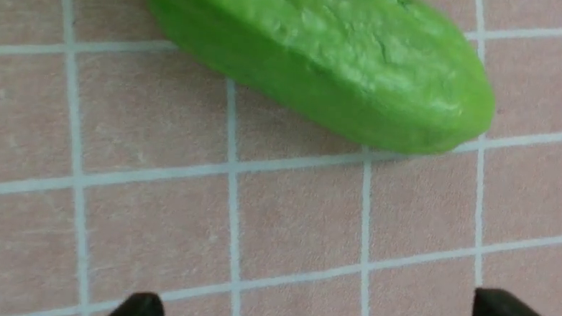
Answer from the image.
**Depth of point (202, 78) from the viewer? [millimeters] Return JSON.**
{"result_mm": 228}

**Tell me how far into the scene point (266, 113) sits, measured from the camera. [millimeters] Return JSON.**
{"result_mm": 234}

**How much distance lies between point (176, 208) and point (162, 230), point to point? [millimeters] Return JSON.**
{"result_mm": 9}

**From this vantage point, how far off is point (471, 232)? [millimeters] Return JSON.**
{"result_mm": 262}

